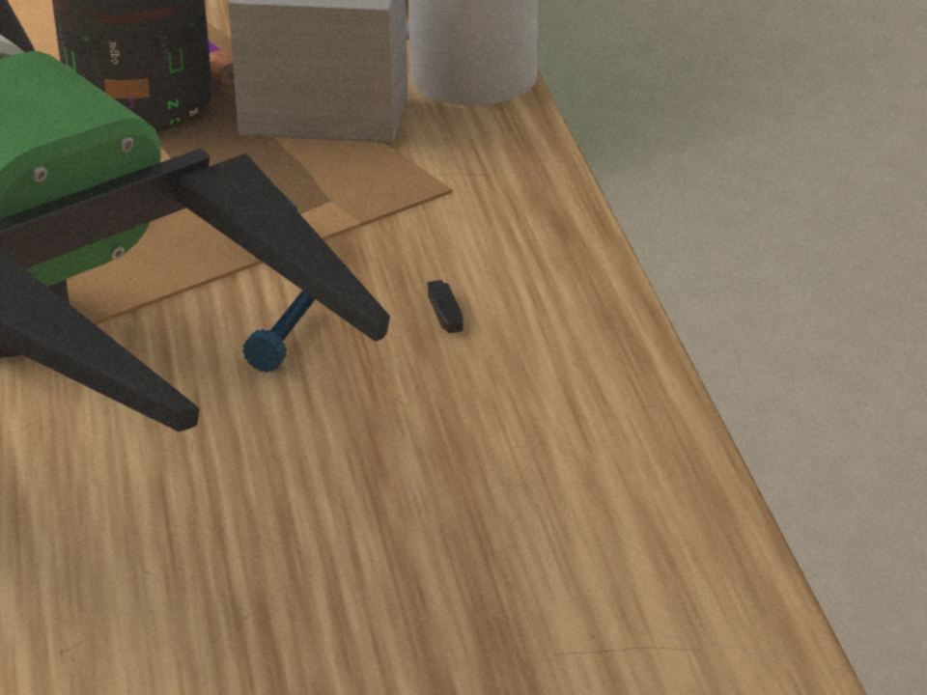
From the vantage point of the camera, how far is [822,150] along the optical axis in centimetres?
281.6

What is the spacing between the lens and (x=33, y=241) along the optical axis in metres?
0.647

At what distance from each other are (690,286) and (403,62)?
1422 mm

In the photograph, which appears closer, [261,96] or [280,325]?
[280,325]

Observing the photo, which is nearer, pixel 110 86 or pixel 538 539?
pixel 538 539

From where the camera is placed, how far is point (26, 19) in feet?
4.151

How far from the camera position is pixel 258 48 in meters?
1.110

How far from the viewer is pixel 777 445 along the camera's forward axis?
2.270 metres

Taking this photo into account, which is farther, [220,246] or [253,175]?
[220,246]

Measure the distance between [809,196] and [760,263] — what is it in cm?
18.3

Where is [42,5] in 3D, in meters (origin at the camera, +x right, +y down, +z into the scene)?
(-0.259, -0.210, 1.282)

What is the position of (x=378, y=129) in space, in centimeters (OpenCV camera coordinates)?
(-4.6, -11.8, 112.9)

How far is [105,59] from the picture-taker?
1.113 m

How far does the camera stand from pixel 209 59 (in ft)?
3.793

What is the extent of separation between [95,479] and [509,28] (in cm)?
39.4

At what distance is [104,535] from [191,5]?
366 millimetres

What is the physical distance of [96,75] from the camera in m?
1.120
